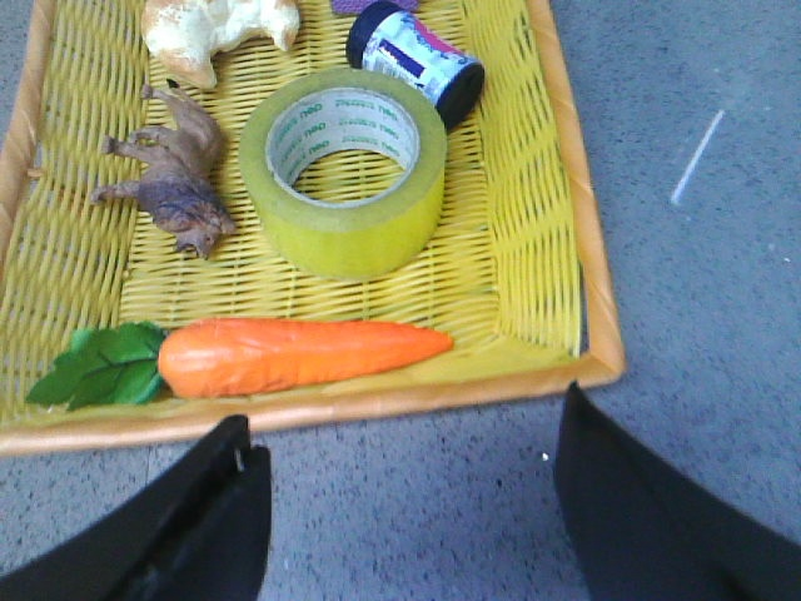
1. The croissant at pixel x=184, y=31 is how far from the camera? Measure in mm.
379 mm.
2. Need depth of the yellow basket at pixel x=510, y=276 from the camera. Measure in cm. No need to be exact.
33 cm, roughly.
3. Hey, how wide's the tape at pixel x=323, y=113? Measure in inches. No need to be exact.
Roughly 4 in.
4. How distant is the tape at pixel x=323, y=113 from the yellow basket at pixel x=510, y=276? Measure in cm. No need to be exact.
They're about 14 cm apart.
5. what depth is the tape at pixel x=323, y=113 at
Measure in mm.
It's roughly 359 mm from the lens.
